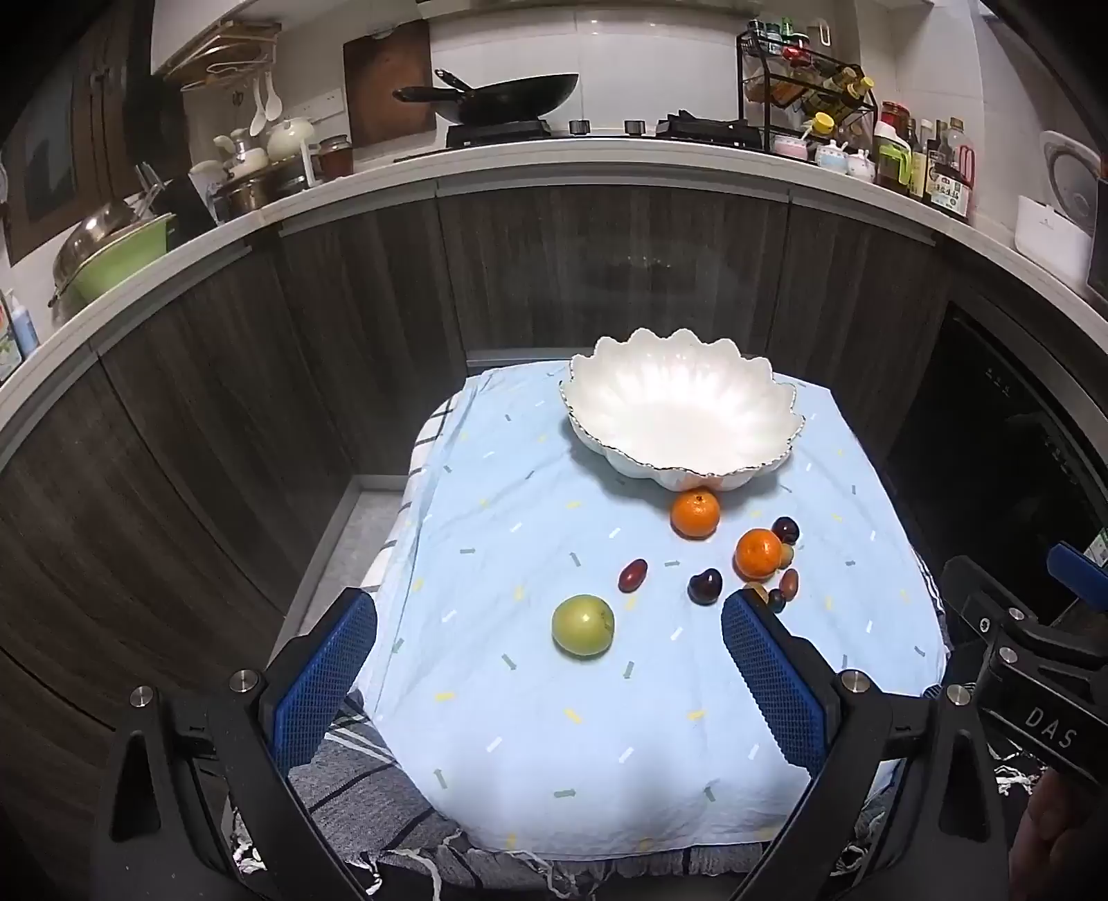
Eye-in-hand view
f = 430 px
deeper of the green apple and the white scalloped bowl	The white scalloped bowl.
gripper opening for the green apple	48 mm.
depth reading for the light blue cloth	290 mm.
